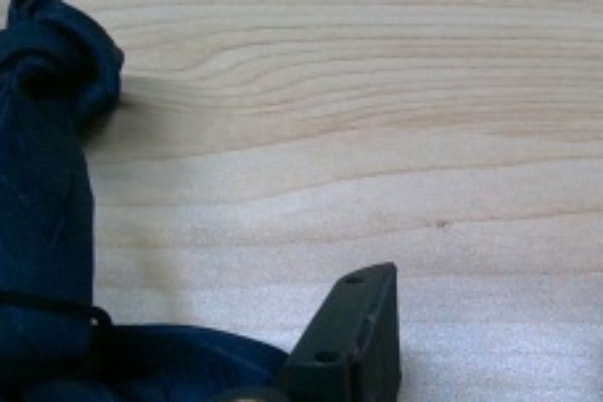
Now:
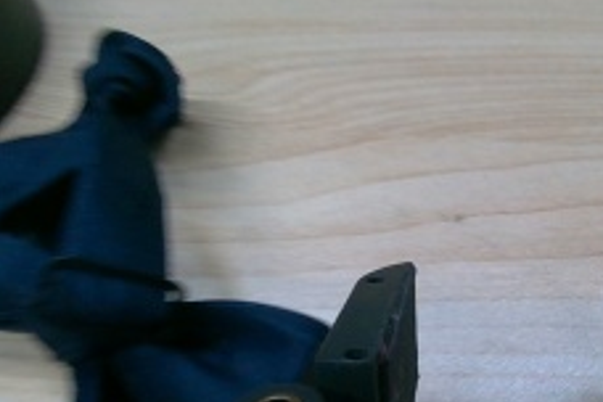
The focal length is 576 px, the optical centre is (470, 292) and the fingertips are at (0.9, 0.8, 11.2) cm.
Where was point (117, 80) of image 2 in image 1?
[34, 53]
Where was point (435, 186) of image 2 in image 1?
[415, 185]
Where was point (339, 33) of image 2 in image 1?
[310, 4]
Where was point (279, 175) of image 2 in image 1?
[236, 169]
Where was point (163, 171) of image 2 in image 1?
[98, 161]
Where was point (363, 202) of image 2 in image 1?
[333, 202]
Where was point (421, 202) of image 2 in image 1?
[400, 204]
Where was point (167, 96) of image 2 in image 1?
[101, 73]
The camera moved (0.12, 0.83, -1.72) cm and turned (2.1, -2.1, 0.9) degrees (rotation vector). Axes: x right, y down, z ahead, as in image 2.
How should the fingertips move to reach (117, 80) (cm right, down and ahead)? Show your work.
Same point in image 1: (34, 53)
Lens distortion: small
Corrected for the turn = (34, 53) rotated by (-2.1, 2.1, -0.9) degrees = (69, 90)
Parallax in x = 69 − 117 = -48 px
Pixels from centre = 69 − 470 = -401 px
Depth = (focal length × move right − pixels from centre × move ahead) / parallax = (576 × 0.12 − (-401) × (-1.72)) / (-48) = (69.12 − 689.72) / (-48) = -620.6 / (-48) = 12.9 cm
Right of the camera = (x − centre x) × depth / focal length = (117 − 470) × 12.9 / 576 = -7.9 cm
Down from the camera = (y − centre y) × depth / focal length = (80 − 292) × 12.9 / 576 = -4.7 cm
From the fingertips = (right, down, depth) − fingertips = (-7.9, -4.7, 12.9) − (0.9, 0.8, 11.2) = (-8.8, -5.5, 1.7) cm
Between the fingers? no
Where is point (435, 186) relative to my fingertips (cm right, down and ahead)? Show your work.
Same point in image 1: (415, 185)
Lens distortion: small
Corrected for the turn = (415, 185) rotated by (-2.1, 2.1, -0.9) degrees = (435, 208)
Parallax in y = 208 − 186 = 22 px
Pixels from centre = 208 − 292 = -84 px
Depth = (focal length × move down − pixels from centre × move ahead) / parallax = (576 × 0.83 − (-84) × (-1.72)) / 22 = (478.08 − 144.48) / 22 = 333.6 / 22 = 15.2 cm
Right of the camera = (x − centre x) × depth / focal length = (435 − 470) × 15.2 / 576 = -0.9 cm
Down from the camera = (y − centre y) × depth / focal length = (186 − 292) × 15.2 / 576 = -2.8 cm
From the fingertips = (right, down, depth) − fingertips = (-0.9, -2.8, 15.2) − (0.9, 0.8, 11.2) = (-1.8, -3.6, 4.0) cm
Between the fingers? no
